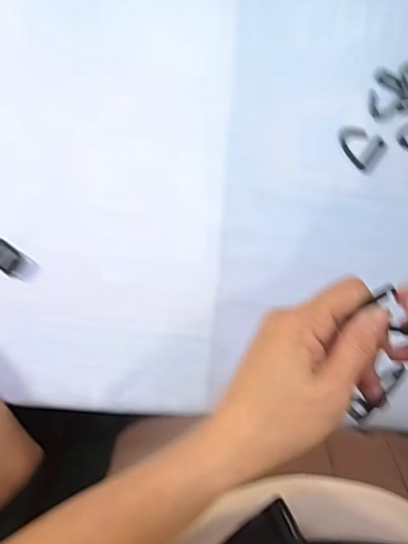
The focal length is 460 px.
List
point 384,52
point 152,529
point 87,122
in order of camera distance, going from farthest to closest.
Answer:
1. point 87,122
2. point 384,52
3. point 152,529

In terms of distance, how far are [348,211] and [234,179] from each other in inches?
4.67

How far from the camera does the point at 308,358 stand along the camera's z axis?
0.227m

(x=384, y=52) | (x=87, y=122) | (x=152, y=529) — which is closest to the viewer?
(x=152, y=529)

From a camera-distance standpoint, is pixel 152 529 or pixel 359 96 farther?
pixel 359 96

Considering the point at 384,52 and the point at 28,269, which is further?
the point at 28,269

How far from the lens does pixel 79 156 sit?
0.483 m

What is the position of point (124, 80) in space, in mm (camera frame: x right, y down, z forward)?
(-77, -189, 471)

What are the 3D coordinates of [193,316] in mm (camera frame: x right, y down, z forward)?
(-10, 46, 484)

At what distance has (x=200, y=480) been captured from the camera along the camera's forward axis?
0.230m

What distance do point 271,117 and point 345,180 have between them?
96 millimetres

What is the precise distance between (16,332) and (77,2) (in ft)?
1.084

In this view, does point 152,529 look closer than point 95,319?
Yes

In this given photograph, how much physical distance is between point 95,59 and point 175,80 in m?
0.081

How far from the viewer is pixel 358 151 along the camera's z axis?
44.4cm

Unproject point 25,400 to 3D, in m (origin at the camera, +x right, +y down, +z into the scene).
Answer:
(-0.181, 0.133, 0.501)

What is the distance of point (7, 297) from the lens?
49.1 centimetres

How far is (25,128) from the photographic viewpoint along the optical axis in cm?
48.0

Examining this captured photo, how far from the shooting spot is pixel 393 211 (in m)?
0.449

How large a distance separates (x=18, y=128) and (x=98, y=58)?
10.5 cm

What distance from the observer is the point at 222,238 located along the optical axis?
46.9 centimetres

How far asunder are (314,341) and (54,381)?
1.150 feet

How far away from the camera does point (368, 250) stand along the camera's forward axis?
17.98 inches
